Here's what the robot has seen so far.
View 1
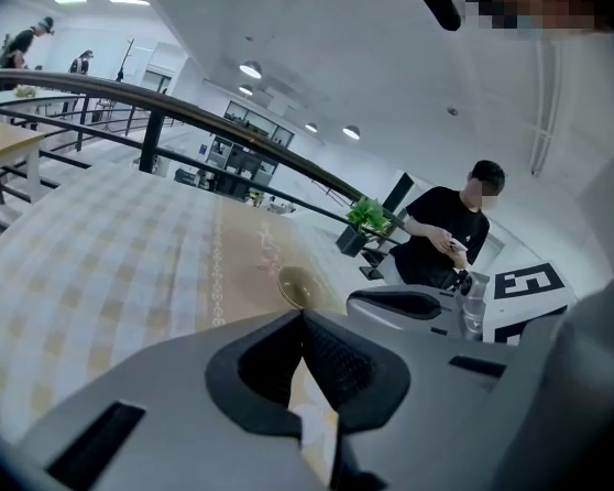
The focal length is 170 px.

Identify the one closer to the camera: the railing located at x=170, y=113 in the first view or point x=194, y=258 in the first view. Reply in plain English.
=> Of the railing located at x=170, y=113 in the first view and point x=194, y=258 in the first view, nearest the camera position is point x=194, y=258 in the first view.
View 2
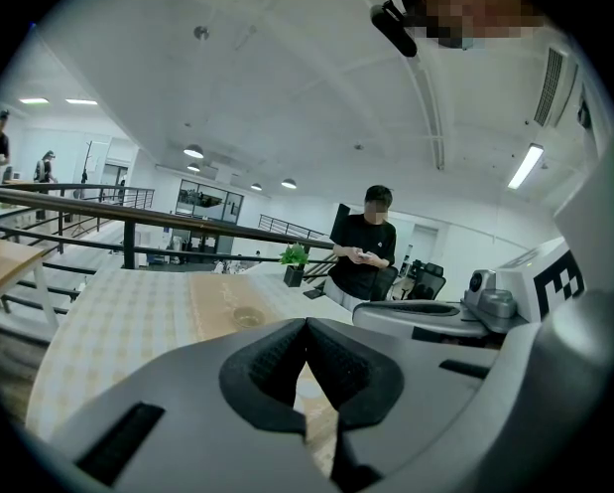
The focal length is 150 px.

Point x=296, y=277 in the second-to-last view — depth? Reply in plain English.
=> The range from the camera to point x=296, y=277 in the second-to-last view is 0.397 m.
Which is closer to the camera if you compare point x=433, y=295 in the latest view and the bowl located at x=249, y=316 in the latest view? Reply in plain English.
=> Looking at point x=433, y=295 in the latest view and the bowl located at x=249, y=316 in the latest view, what sits nearer the lens is the bowl located at x=249, y=316 in the latest view.
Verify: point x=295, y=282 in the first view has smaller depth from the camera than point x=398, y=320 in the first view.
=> no
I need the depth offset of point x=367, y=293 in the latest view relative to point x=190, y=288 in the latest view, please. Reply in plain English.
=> The depth of point x=367, y=293 in the latest view minus the depth of point x=190, y=288 in the latest view comes out to 0.432 m.
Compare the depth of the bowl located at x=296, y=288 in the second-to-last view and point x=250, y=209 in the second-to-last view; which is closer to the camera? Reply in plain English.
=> Of point x=250, y=209 in the second-to-last view and the bowl located at x=296, y=288 in the second-to-last view, the one nearer the lens is the bowl located at x=296, y=288 in the second-to-last view.
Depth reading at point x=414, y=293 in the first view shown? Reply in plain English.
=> The distance from the camera to point x=414, y=293 in the first view shown comes out to 0.162 m.
